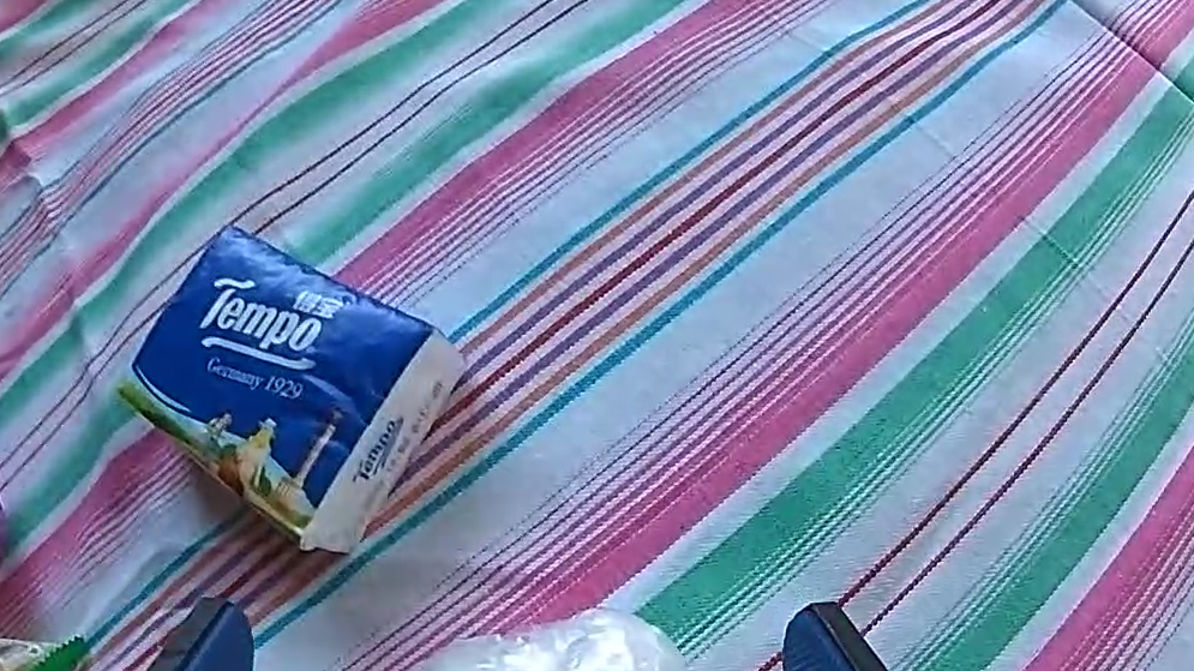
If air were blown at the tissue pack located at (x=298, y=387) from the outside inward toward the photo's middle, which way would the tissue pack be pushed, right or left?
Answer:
right
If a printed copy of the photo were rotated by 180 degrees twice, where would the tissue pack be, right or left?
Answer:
left
